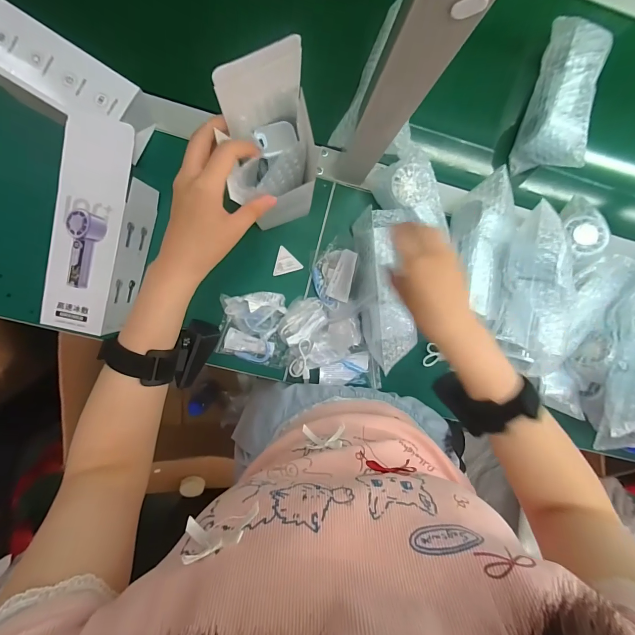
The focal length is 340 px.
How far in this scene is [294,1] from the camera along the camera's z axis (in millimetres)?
826

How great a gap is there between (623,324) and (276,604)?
1.704 feet

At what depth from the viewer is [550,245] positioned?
395 millimetres

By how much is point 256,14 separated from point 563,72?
74.8 centimetres

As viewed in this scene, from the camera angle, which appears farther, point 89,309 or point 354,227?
point 354,227

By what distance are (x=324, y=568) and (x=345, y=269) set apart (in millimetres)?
356

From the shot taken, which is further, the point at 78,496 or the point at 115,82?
the point at 115,82

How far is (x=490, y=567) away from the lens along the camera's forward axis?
0.17 m

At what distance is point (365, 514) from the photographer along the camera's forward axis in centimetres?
20.0

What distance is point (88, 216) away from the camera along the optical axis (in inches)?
15.59

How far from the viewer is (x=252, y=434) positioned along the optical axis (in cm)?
43.8

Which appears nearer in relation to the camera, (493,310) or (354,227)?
(493,310)

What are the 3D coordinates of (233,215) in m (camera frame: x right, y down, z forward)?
(-0.072, -0.088, 0.291)

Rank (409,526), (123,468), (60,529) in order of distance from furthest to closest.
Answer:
(123,468), (60,529), (409,526)

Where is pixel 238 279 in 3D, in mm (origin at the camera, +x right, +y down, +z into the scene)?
(-113, -54, 485)

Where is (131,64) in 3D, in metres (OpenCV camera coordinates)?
(-0.445, -0.605, 0.809)

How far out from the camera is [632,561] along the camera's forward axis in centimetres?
24.8

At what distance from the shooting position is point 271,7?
82.9 centimetres

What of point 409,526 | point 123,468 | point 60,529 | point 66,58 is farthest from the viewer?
point 66,58

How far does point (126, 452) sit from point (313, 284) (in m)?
0.30

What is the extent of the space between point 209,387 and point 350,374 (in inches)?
31.55

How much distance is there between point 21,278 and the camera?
0.48 meters

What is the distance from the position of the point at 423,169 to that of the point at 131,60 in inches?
31.79
